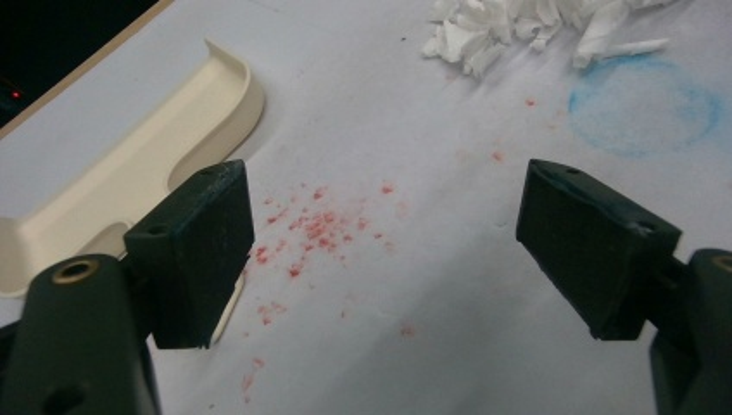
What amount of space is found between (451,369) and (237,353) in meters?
0.081

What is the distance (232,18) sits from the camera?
0.295 m

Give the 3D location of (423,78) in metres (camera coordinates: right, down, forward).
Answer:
(0.028, -0.063, 0.184)

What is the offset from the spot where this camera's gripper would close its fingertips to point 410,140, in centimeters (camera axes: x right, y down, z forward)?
(1.5, -2.5, 5.9)

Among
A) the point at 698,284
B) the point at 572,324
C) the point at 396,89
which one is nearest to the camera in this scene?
the point at 698,284

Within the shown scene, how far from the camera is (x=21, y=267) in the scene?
0.686 feet

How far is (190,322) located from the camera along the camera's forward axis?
3.04 inches

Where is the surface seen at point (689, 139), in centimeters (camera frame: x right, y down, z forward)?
(10.9, -2.3, 12.5)

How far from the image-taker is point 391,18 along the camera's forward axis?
21.9 cm

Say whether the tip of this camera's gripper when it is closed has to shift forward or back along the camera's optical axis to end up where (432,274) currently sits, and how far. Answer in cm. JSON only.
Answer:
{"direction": "forward", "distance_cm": 2.5}

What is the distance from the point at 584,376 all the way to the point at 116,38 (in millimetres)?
516

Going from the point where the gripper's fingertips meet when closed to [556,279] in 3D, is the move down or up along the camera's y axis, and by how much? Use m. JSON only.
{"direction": "down", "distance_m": 0.022}

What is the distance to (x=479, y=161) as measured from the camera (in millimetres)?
149

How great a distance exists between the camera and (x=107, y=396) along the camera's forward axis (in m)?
0.047

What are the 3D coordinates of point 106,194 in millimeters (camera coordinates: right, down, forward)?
(-160, -8, 228)

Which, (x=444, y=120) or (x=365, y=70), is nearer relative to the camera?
(x=444, y=120)

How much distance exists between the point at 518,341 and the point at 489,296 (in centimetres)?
1.6

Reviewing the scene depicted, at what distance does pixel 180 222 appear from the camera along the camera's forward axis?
7.5 cm

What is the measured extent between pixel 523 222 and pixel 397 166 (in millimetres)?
72

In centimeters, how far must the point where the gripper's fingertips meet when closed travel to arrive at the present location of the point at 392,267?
4.1

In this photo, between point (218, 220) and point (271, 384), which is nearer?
point (218, 220)

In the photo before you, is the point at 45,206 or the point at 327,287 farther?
the point at 45,206

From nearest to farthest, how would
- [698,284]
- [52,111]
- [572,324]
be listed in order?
1. [698,284]
2. [572,324]
3. [52,111]

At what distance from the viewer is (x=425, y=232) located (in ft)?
0.464

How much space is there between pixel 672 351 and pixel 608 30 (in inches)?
5.41

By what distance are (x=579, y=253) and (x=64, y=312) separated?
0.318ft

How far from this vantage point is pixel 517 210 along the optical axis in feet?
0.438
